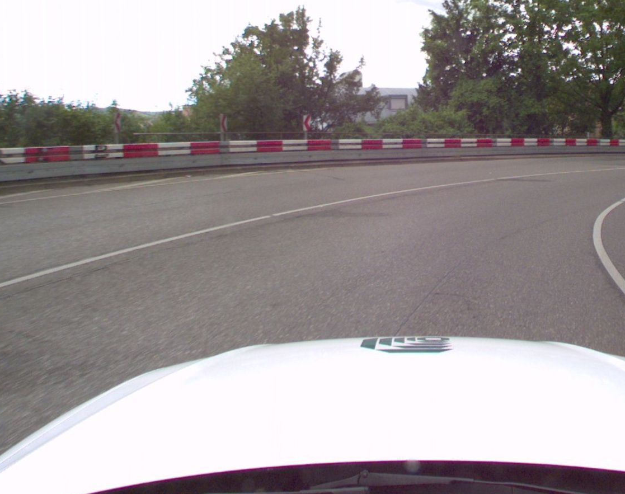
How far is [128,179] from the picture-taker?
46.0 ft

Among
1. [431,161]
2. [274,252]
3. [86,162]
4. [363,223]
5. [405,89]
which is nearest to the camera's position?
[274,252]

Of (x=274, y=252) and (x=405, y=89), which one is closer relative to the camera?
(x=274, y=252)

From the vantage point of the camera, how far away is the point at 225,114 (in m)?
19.6

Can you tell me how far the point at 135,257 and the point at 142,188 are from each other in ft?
20.7

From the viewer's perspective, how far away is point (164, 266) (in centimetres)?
645

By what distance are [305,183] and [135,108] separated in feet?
27.3

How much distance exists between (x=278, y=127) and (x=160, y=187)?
812 cm

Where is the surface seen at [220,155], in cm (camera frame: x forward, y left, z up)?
(1609, 259, 263)

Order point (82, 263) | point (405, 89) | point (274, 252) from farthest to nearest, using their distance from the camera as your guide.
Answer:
1. point (405, 89)
2. point (274, 252)
3. point (82, 263)

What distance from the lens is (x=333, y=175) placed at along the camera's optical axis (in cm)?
1524

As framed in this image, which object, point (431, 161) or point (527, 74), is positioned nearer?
point (431, 161)

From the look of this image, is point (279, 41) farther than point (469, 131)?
No

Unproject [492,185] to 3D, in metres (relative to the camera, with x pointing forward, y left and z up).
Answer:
(13.63, -4.71, 1.53)

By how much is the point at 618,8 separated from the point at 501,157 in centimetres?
1483

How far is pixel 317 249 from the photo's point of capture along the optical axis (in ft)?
23.3

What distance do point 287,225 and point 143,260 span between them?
2.53m

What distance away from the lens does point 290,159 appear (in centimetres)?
1749

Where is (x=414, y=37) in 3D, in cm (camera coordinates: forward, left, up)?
(2800, -558, 1128)

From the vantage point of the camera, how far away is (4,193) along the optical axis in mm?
12067

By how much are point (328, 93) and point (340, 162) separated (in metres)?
5.36

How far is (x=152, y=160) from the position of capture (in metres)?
14.8

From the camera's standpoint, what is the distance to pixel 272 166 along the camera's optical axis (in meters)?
16.7
